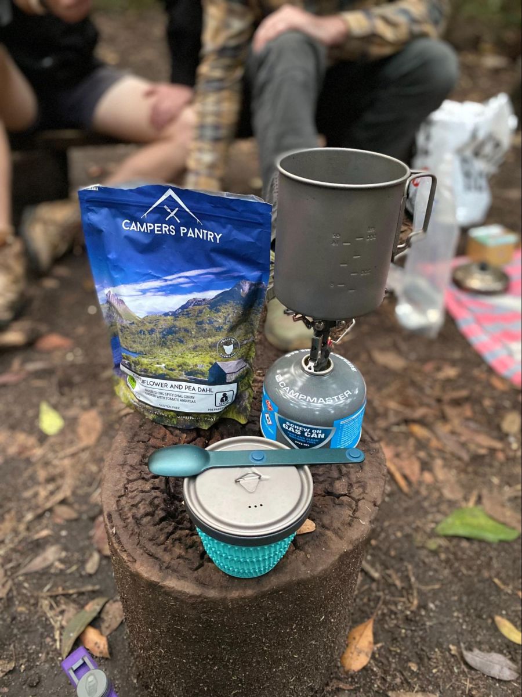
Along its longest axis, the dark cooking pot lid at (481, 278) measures 0.111m.
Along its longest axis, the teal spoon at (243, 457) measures 0.202m.
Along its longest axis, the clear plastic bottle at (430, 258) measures 0.324m.
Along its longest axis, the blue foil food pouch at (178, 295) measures 0.249m.
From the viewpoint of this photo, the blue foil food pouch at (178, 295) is 0.882m away.
